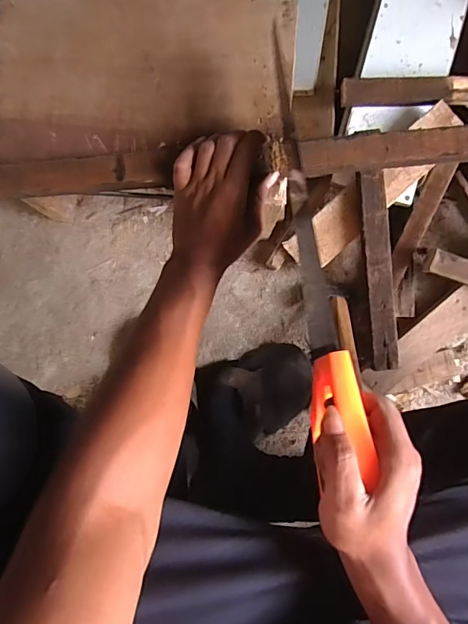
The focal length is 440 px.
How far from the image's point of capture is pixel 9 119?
443 mm

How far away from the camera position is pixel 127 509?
0.25 meters

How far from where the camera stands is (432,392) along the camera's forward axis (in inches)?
27.52

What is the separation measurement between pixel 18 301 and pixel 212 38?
17.78 inches

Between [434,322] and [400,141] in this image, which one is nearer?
[400,141]

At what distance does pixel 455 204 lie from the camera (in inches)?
26.28

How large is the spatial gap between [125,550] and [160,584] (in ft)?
0.36

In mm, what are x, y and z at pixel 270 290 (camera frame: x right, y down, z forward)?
(54, -33, 662)

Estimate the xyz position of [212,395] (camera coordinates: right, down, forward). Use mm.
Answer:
(-30, 117, 618)

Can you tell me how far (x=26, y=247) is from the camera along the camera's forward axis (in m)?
0.65

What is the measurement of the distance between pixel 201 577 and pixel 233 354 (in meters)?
0.37

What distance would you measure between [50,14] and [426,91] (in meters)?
0.48

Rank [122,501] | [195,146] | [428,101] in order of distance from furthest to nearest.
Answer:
1. [428,101]
2. [195,146]
3. [122,501]

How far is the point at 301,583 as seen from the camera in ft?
1.12

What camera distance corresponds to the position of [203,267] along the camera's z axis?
41.1cm

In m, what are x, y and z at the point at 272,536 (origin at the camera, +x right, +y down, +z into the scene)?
(0.030, 0.175, 0.349)

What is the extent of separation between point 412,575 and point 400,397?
0.40 metres

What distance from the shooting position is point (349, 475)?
29.3cm

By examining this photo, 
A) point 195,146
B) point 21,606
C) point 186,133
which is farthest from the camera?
point 186,133

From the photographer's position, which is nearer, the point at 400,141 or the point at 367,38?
the point at 400,141

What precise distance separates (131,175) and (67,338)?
32.5 cm

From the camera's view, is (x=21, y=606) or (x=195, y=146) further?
(x=195, y=146)

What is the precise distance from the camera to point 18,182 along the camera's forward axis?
0.42 metres
